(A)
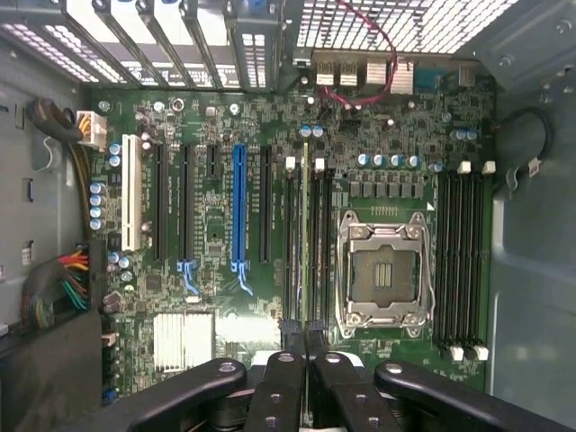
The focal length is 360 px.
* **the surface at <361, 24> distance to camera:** 21 centimeters
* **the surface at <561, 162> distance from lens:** 23 centimeters
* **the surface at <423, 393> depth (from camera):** 9 centimeters
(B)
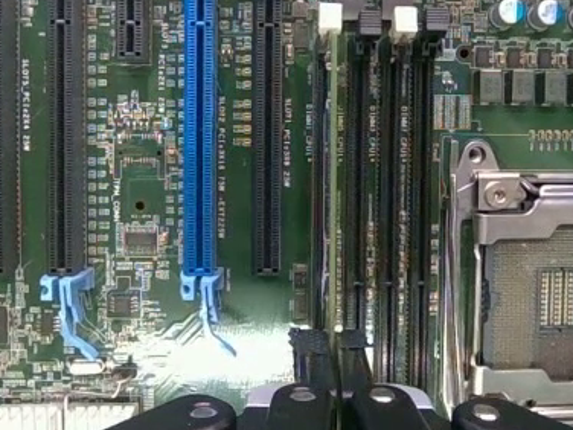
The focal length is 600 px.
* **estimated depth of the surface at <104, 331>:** 19 centimeters
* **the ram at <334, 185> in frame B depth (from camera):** 19 centimeters
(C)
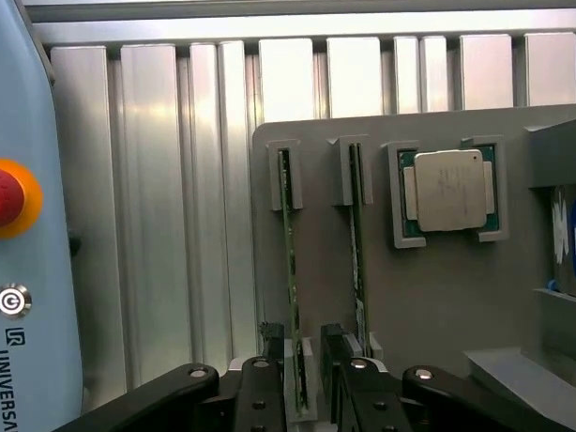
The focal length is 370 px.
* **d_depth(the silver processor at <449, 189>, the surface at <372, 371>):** 9 centimeters
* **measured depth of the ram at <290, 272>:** 19 centimeters
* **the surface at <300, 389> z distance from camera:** 19 centimeters
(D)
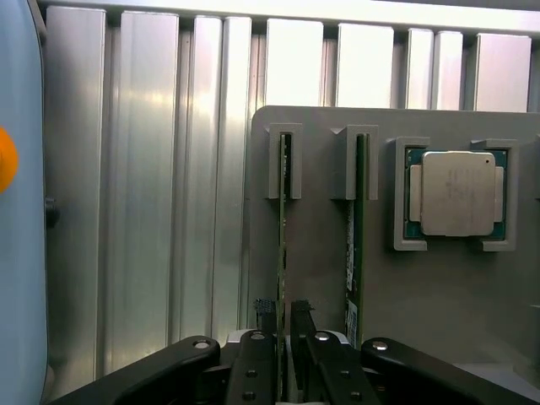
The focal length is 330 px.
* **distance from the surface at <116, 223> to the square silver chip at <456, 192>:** 18 centimeters
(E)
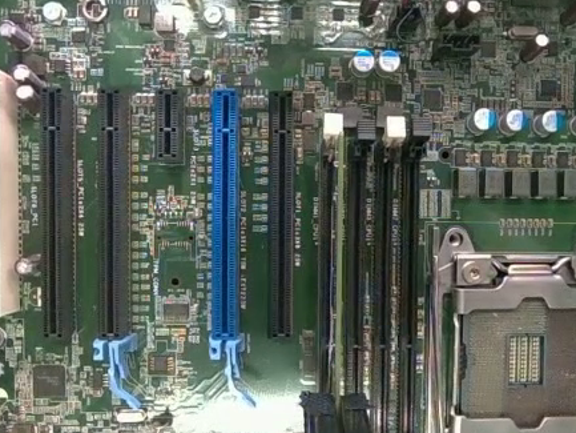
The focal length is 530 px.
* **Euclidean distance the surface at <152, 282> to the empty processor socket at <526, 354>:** 15 centimeters
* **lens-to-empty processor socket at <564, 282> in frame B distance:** 19 centimeters
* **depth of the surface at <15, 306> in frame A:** 20 centimeters
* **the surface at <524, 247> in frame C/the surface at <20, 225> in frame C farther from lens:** the surface at <524, 247> in frame C
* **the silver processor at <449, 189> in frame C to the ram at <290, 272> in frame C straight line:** 10 centimeters
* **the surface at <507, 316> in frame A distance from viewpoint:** 27 centimeters
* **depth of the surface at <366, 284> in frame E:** 20 centimeters
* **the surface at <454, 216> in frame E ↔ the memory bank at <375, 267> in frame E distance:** 4 centimeters
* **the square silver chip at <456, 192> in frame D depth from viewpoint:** 17 centimeters
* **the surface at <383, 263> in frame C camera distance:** 21 centimeters
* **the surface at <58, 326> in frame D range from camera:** 18 centimeters
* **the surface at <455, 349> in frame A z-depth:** 28 centimeters
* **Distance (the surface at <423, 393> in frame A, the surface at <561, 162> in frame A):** 21 centimeters
